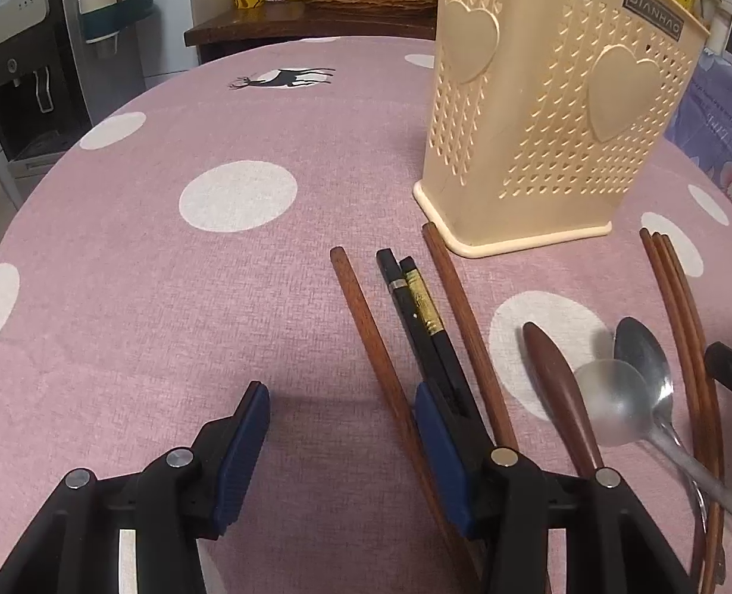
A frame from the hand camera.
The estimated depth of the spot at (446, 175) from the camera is 169 millimeters.
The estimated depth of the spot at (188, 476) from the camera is 66 millimeters.
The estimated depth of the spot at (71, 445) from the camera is 102 millimeters.
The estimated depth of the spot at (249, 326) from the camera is 145 millimeters.
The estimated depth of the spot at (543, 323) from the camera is 157 millimeters.
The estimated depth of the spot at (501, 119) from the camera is 120 millimeters.
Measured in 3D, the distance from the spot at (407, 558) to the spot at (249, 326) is 108 millimeters.
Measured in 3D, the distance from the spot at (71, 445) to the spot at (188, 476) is 89 millimeters.
